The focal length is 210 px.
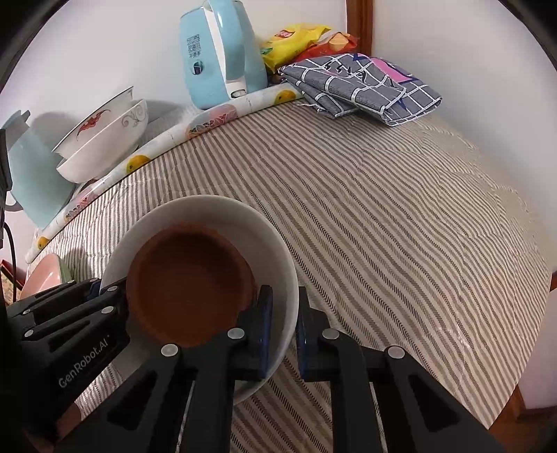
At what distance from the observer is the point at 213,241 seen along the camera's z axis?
120mm

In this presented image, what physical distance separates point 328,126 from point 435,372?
30.3cm

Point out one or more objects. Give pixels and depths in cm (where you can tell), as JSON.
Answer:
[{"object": "pale blue jug", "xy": [31, 174]}, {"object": "brown dish", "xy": [188, 289], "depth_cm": 11.4}]

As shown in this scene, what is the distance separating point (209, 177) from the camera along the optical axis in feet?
0.73

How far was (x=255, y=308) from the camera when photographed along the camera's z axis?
94mm

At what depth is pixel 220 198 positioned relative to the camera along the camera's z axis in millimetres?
124

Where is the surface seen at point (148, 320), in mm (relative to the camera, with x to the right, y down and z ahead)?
(-75, 46, 96)

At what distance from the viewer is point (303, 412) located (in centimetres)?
10.7

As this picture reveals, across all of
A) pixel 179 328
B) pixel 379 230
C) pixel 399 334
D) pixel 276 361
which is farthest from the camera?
pixel 379 230

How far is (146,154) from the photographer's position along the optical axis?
0.24 meters

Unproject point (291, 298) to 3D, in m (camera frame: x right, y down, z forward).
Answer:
(0.004, 0.027, 0.092)

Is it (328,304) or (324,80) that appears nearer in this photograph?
(328,304)

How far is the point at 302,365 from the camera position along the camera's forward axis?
0.07 m

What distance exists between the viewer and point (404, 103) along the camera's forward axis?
27.9 cm

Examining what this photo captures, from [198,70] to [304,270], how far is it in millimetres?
339

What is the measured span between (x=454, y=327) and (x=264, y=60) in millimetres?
486

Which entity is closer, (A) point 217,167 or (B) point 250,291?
(B) point 250,291

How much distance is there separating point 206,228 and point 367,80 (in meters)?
0.36
